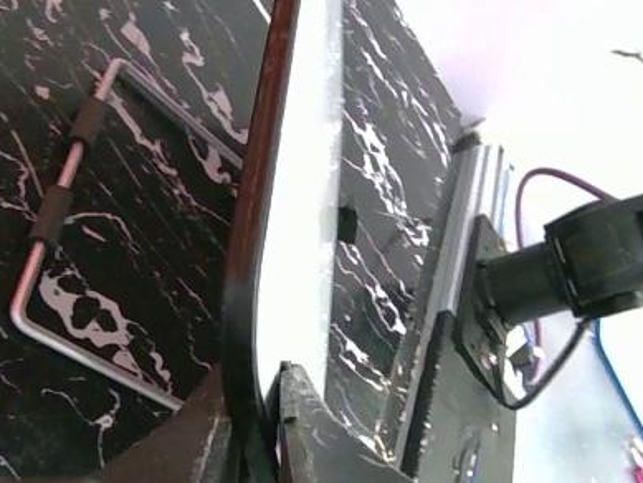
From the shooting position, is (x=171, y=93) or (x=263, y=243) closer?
(x=263, y=243)

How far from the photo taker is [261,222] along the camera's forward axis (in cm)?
11.7

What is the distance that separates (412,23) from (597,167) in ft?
1.036

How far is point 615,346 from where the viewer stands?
0.956 m

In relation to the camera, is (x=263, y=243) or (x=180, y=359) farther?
(x=180, y=359)

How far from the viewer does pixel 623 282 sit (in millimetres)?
500

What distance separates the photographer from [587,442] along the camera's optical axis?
0.708m

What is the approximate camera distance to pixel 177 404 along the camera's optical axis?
10.29 inches

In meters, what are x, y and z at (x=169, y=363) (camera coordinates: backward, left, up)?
(-0.269, 0.065, -0.052)

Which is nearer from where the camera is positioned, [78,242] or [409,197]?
[78,242]

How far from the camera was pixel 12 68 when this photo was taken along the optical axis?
260mm

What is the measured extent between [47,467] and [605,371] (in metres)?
0.830

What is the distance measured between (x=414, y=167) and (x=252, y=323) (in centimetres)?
48.7

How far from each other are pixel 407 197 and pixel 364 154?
0.063 metres

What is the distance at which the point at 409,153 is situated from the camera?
59.0 centimetres

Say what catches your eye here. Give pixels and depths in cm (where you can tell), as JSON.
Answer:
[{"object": "thin whiteboard", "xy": [300, 174]}, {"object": "bent metal rod", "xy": [65, 200], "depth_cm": 24.9}]

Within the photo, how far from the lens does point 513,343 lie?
1.987 feet

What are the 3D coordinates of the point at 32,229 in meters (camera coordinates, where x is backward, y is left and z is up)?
(-0.236, 0.109, 0.005)
